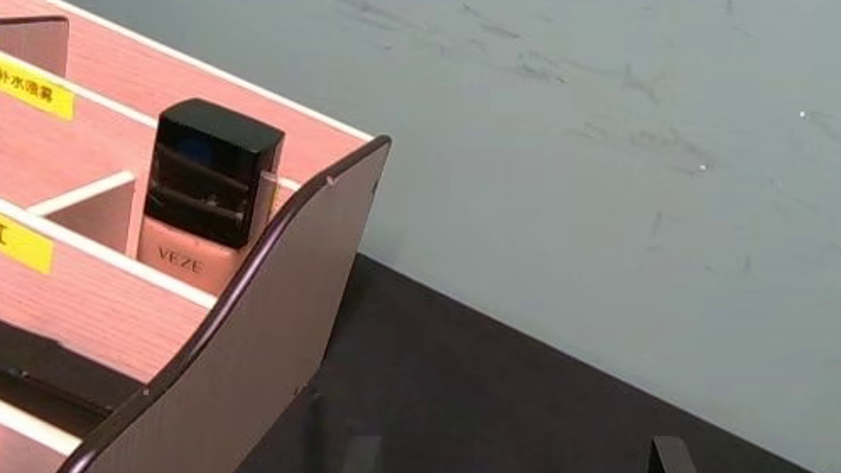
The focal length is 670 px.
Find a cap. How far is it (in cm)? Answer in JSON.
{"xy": [213, 152], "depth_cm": 22.3}
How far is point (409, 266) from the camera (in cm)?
49.1
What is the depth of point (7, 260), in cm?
22.1
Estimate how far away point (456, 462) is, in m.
0.335
